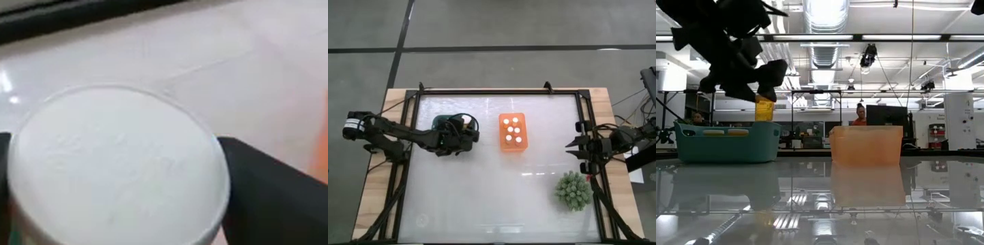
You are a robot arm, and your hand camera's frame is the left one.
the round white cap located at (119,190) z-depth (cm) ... 9.6
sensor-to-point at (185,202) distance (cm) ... 9.6
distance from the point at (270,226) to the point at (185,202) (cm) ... 1.6
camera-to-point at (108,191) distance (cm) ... 9.5
